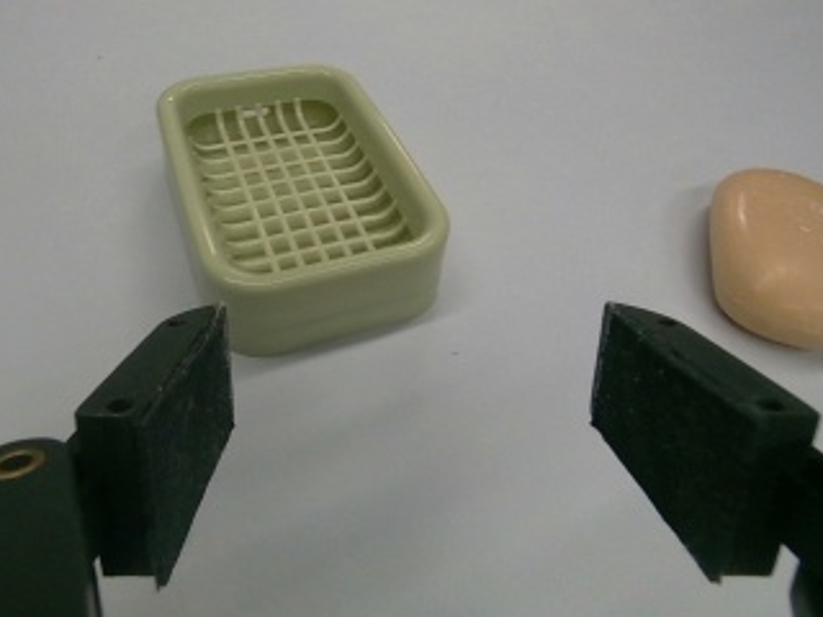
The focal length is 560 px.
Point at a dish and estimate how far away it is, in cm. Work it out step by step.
Position in the image: (302, 201)
Opposite edges: (188, 231), (416, 169)
Apparent size = √((416 - 188)² + (231 - 169)²) = 236 px
Physical size ≈ 8.4 cm
Distance = focal length × physical size / apparent size = 560 × 8.4 / 236 = 19.9 cm
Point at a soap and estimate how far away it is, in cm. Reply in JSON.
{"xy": [793, 258], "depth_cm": 20.3}
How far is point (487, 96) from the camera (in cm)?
30.0
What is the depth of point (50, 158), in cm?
24.2
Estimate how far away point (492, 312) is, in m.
0.206
